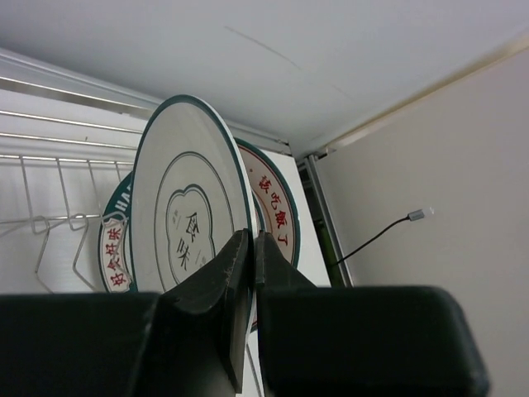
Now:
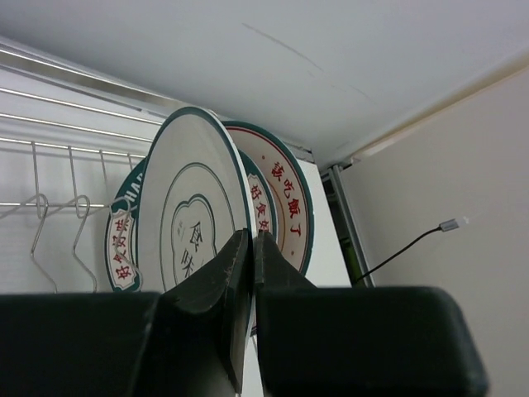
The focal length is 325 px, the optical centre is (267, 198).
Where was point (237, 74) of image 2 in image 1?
[218, 73]
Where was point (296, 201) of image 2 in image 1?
[283, 213]
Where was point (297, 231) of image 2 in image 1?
[284, 240]
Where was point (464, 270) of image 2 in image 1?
[428, 255]
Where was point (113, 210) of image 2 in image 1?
[105, 219]
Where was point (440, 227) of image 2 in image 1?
[408, 217]
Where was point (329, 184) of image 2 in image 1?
[305, 172]
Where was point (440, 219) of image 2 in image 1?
[408, 209]
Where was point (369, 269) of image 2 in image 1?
[343, 255]
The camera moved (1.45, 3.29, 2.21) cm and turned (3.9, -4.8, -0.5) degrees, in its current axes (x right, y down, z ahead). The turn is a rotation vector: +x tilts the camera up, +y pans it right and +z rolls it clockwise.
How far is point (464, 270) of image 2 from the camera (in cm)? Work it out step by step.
Same point in image 1: (428, 255)
Lens distortion: small
Without the rotation = (428, 255) rotated by (-3.9, 4.8, 0.5) degrees = (466, 283)
Disparity in y = 283 - 270 = 13 px
Pixels from centre = 283 - 198 = 85 px
Depth = (focal length · move down - pixels from centre · move ahead) / disparity = (325 · 3.29 - 85 · 2.21) / 13 = (1069.25 - 187.85) / 13 = 881.4 / 13 = 67.8 cm
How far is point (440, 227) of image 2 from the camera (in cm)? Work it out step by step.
Same point in image 1: (408, 217)
Lens distortion: small
Without the rotation = (408, 217) rotated by (-3.9, 4.8, 0.5) degrees = (442, 242)
Disparity in y = 242 - 227 = 15 px
Pixels from centre = 242 - 198 = 44 px
Depth = (focal length · move down - pixels from centre · move ahead) / disparity = (325 · 3.29 - 44 · 2.21) / 15 = (1069.25 - 97.24) / 15 = 972.01 / 15 = 64.8 cm
